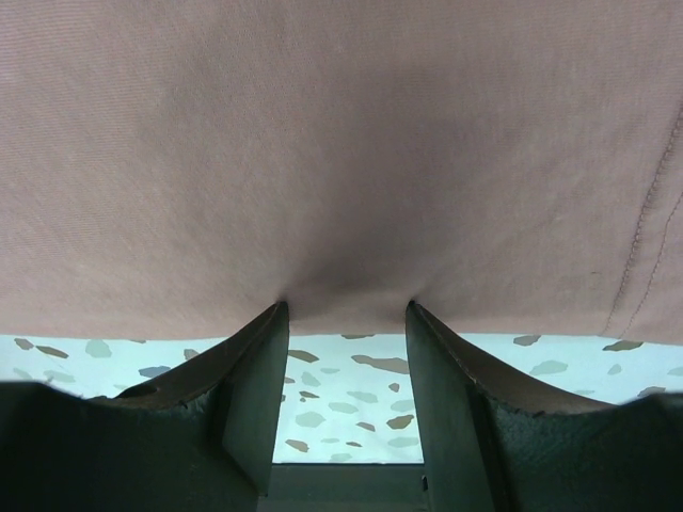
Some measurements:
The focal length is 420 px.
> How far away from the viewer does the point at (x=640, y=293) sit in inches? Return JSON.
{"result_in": 5.4}
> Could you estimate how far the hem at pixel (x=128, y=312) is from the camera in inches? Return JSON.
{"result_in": 6.4}
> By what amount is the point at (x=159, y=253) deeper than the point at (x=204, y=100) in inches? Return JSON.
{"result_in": 1.6}
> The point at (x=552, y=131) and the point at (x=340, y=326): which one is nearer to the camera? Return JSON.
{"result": "point at (x=552, y=131)"}
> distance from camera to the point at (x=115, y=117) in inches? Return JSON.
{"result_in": 4.2}
